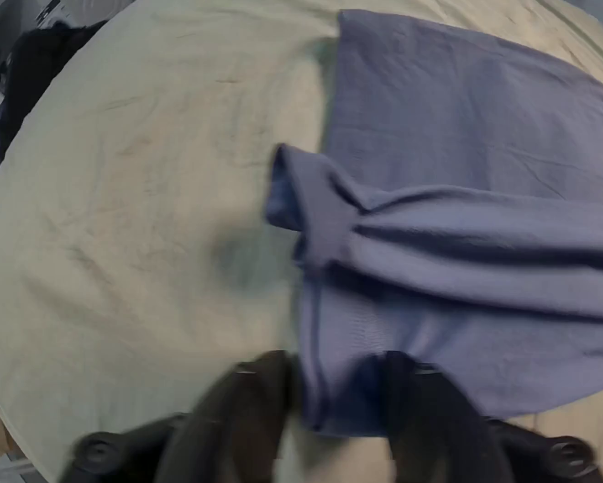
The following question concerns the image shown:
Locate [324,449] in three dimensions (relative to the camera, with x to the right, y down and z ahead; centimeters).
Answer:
(0.8, 10.6, 10.5)

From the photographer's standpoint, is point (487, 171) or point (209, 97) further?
point (209, 97)

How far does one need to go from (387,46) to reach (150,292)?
0.234 meters

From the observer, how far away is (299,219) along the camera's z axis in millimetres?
116

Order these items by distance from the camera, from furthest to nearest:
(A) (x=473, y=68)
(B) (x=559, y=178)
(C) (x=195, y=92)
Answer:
(C) (x=195, y=92), (A) (x=473, y=68), (B) (x=559, y=178)

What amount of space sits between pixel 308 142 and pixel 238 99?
7.6cm

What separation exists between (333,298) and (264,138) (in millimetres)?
108

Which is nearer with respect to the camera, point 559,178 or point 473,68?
point 559,178

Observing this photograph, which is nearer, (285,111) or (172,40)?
(285,111)

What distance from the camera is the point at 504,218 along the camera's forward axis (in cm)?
10.5

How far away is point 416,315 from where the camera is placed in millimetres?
114

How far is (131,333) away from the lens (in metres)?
0.133

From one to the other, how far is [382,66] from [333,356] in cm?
18.5

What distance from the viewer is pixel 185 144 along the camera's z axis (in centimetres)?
17.0

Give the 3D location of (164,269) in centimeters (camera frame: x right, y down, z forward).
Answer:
(-8.2, 1.6, 14.1)

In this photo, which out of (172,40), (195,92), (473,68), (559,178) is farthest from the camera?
(172,40)

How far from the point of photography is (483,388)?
0.331 feet

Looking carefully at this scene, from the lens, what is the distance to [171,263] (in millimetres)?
141

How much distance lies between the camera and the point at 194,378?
119mm

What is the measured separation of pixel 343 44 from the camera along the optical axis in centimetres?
15.9

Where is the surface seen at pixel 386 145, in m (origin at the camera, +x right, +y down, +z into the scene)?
(0.048, -0.056, 0.137)

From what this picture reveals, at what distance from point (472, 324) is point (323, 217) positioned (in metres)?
0.093

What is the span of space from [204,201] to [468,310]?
15.9 cm
